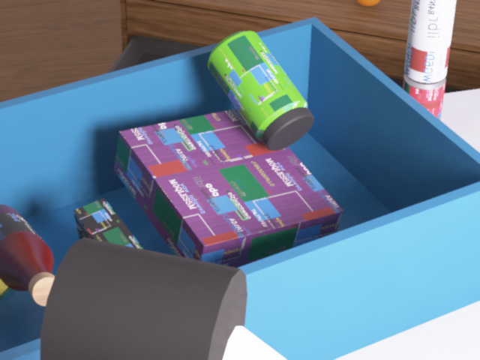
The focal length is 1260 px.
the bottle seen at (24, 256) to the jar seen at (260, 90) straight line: 1 ft.
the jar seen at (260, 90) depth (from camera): 5 ft.
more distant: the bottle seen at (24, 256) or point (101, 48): Point (101, 48).
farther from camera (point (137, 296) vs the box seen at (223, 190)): The box seen at (223, 190).
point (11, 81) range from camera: 11 ft.
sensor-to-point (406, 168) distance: 5 ft.
